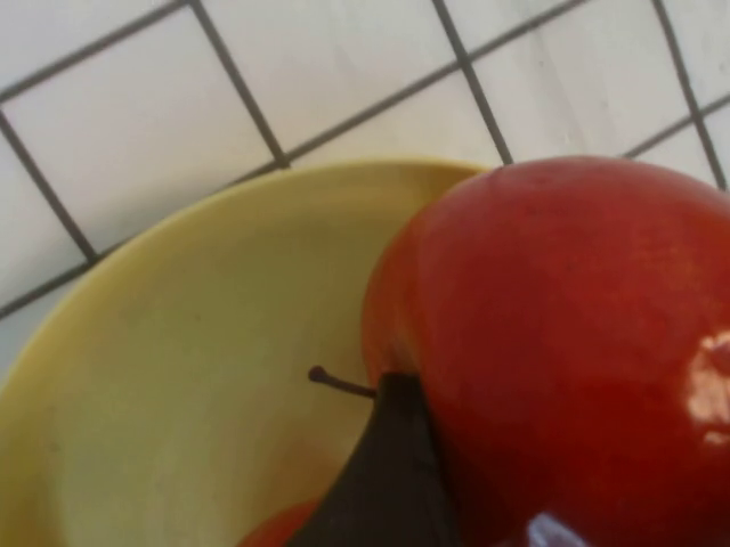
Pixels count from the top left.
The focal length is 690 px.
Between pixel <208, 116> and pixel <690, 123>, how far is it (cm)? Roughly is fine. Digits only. 12
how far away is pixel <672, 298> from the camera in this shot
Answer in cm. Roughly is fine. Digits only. 8
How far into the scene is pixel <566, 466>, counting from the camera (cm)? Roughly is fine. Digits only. 8
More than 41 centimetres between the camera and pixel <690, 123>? No.
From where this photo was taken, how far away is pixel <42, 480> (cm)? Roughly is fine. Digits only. 17
